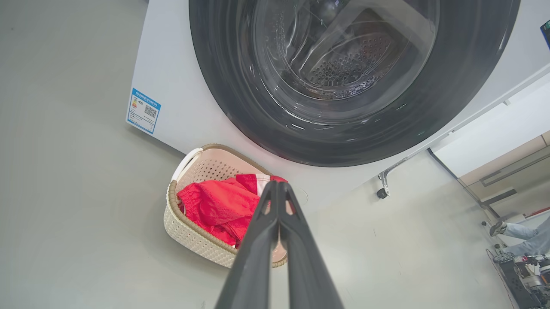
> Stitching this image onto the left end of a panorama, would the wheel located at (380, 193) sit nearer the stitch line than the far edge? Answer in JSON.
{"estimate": "yes"}
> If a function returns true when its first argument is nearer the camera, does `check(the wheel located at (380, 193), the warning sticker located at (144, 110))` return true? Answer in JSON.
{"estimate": "no"}
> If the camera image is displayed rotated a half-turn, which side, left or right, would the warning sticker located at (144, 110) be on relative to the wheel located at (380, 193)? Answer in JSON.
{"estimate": "right"}
